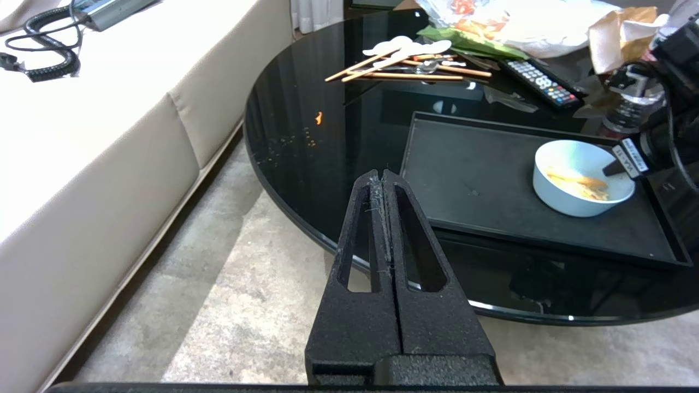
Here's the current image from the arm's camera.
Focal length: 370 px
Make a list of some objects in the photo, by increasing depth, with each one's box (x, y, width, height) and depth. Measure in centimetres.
black tray: [401, 112, 291, 155], 55.3 cm
beige sofa: [0, 0, 292, 393], 68.0 cm
black remote control: [528, 57, 61, 42], 69.9 cm
black remote control: [499, 60, 84, 50], 72.2 cm
brown paper bag: [589, 7, 72, 67], 72.5 cm
white plastic bag: [416, 0, 203, 58], 78.2 cm
green food package: [417, 26, 112, 33], 83.5 cm

